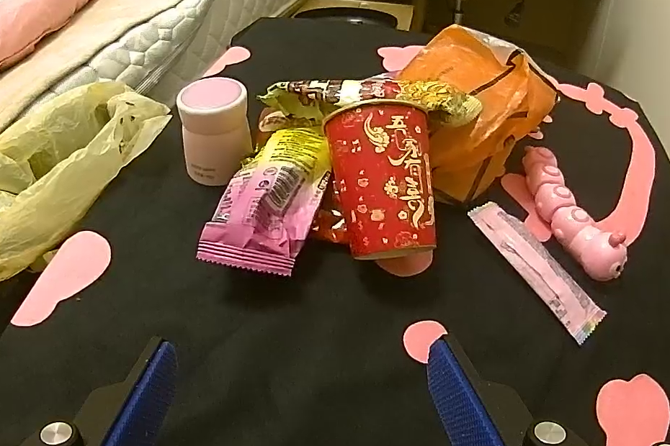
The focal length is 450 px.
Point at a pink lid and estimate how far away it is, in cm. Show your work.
Position in the image: (214, 97)
Opposite edges: (176, 105), (246, 105)
Apparent size = 246 − 176 = 70 px
Physical size ≈ 4.8 cm
Depth = focal length × physical size ÷ apparent size = 450 × 4.8 ÷ 70 = 30.9 cm
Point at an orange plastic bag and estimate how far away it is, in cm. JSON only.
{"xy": [482, 108], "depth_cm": 29.1}
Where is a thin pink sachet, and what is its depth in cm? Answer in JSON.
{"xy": [536, 274], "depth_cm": 26.1}
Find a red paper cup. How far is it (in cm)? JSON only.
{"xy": [385, 180], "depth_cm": 24.2}
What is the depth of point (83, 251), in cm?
28.7
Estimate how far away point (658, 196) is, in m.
0.334
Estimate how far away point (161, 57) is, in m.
0.639
